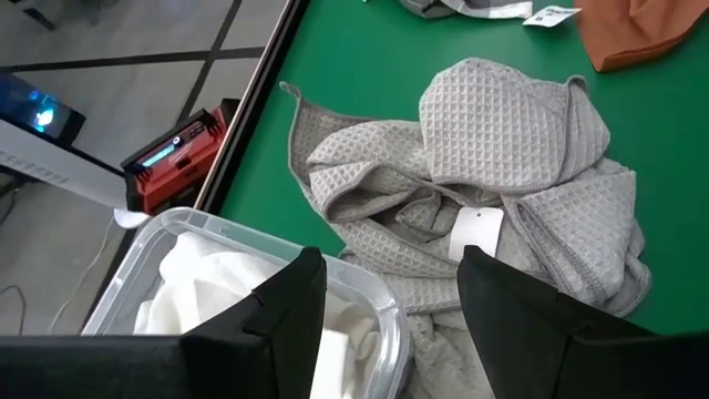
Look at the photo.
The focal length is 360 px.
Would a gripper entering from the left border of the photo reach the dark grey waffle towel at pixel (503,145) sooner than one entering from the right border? No.
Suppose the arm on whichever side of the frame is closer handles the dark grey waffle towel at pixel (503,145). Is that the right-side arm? Yes.
